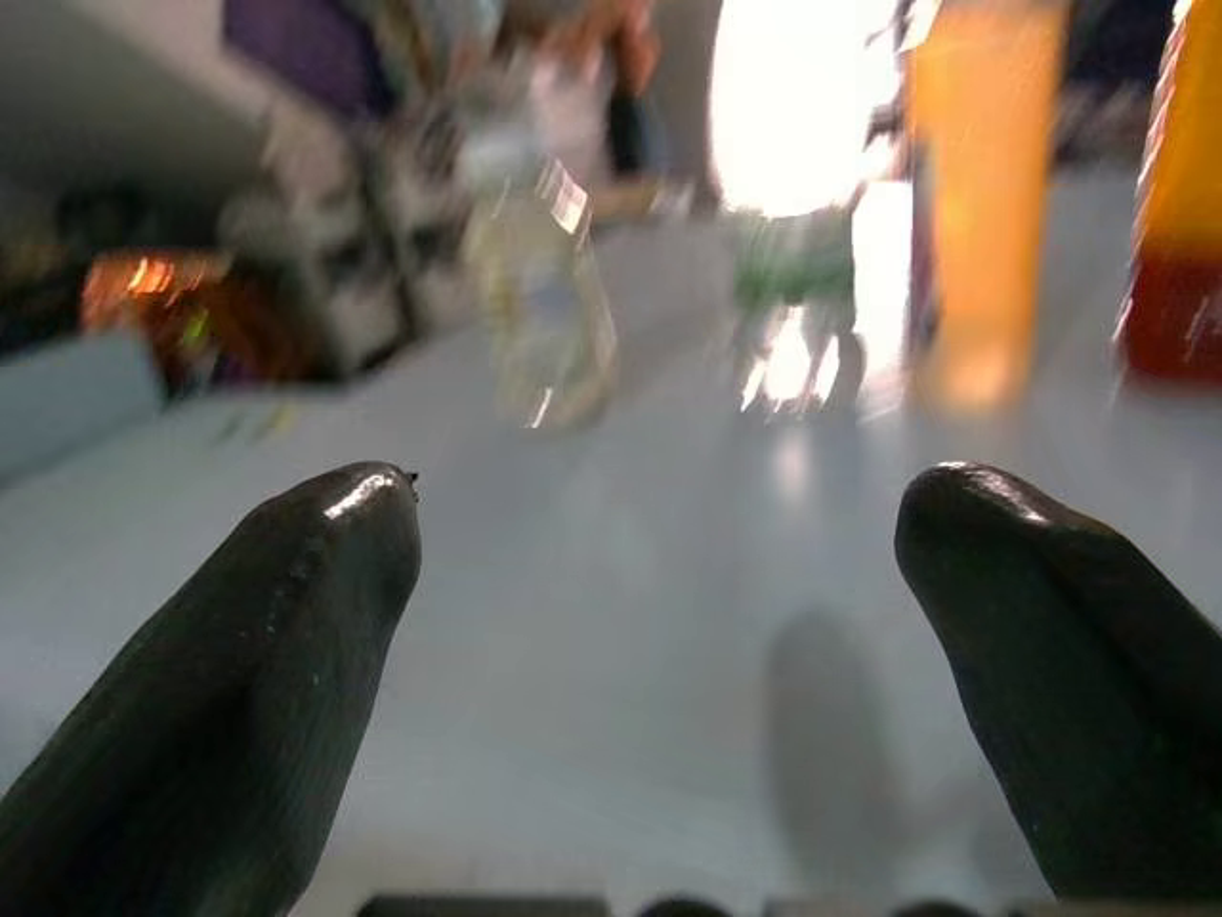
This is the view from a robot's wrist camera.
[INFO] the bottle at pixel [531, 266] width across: 5.5cm
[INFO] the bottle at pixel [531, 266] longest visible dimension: 11.9cm
